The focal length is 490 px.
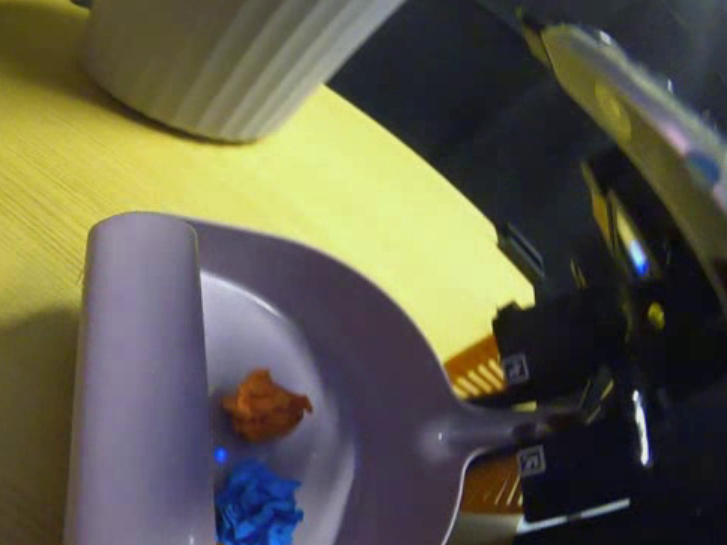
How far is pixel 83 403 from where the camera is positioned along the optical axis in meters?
0.10

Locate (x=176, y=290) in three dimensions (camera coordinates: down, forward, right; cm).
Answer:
(0.5, 12.2, -5.0)

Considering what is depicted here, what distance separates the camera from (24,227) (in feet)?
0.56

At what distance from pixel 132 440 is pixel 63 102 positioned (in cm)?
24.8

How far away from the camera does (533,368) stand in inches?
8.49

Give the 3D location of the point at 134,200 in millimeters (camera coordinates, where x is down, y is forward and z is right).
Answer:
(-45, 227, -115)

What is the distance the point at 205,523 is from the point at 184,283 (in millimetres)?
73

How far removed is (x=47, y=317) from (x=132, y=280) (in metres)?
0.08

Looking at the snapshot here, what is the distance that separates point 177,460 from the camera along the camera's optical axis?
0.10 m

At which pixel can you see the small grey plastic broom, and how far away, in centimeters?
(137,415), 9.7 centimeters

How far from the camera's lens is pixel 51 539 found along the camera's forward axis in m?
0.12

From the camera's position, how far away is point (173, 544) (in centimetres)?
8.5

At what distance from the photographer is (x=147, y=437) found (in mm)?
95

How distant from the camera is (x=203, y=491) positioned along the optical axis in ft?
0.32

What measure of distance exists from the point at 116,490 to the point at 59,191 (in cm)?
17.7
